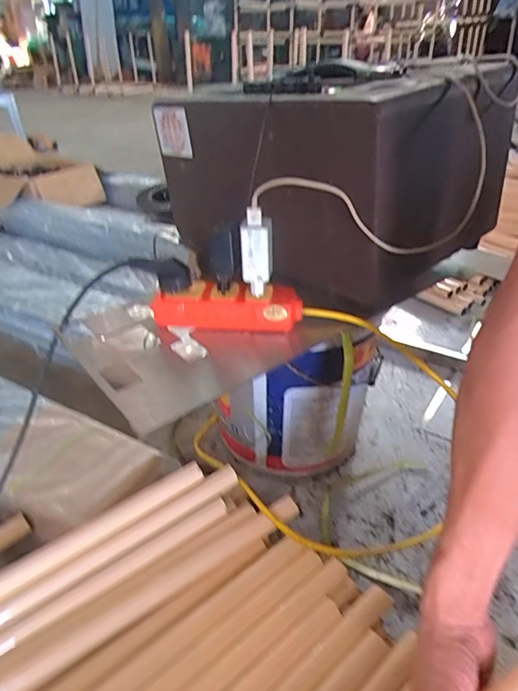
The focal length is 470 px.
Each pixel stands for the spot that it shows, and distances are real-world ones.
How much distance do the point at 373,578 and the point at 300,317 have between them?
1.275 feet

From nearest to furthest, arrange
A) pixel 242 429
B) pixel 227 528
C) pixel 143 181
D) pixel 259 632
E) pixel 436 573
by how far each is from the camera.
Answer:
pixel 436 573, pixel 259 632, pixel 227 528, pixel 242 429, pixel 143 181

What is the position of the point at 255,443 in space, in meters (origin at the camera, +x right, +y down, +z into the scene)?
(-0.006, 0.157, 0.753)

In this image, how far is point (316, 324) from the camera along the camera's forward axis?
519 millimetres

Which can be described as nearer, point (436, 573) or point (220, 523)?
point (436, 573)

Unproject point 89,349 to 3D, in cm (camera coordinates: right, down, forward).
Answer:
(-17.2, 0.4, 47.8)

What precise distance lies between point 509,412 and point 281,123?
363 mm

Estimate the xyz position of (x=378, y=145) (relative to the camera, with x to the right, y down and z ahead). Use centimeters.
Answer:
(10.8, -18.0, 42.5)

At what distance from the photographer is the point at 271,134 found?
0.51m

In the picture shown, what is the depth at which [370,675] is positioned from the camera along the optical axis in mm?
464

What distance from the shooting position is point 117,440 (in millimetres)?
756

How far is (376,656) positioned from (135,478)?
0.39 m

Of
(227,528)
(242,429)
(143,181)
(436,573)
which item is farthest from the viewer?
(143,181)

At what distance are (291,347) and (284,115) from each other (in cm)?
24.5

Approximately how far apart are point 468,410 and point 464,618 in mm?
159

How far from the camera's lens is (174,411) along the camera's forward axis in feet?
1.33

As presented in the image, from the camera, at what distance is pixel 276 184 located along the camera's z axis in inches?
17.41

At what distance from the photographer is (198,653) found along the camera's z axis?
490 millimetres

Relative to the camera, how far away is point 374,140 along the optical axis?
0.42 m

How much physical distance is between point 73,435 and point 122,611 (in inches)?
12.41

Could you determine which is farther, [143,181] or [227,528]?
[143,181]

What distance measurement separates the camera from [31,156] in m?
2.09

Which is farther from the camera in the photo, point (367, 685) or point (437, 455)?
point (437, 455)
